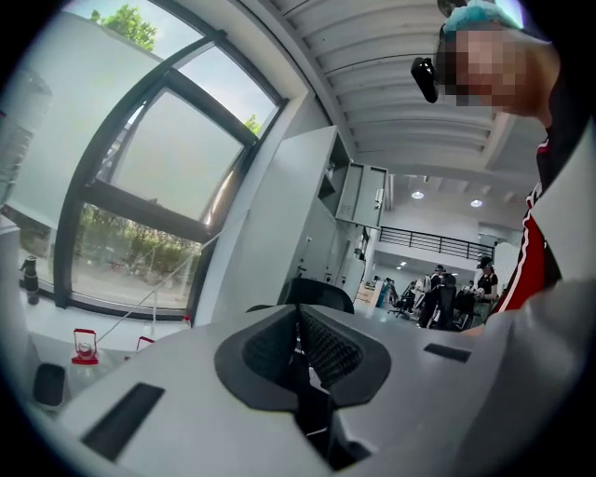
The camera sees the surface at column 362, row 263 at a depth of 61.5 in.
The surface at column 293, row 221 sits 23.5 in from the camera.
Between the surface at column 305, row 185 and the surface at column 218, row 143, the object deeper in the scene is the surface at column 218, row 143.
The distance from the camera to the surface at column 172, row 197 is 30.5 in.
The segment joining the surface at column 376, row 134 and the surface at column 172, row 197 has a length of 94.6 in.
The depth of the surface at column 376, row 134 is 61.6 in.
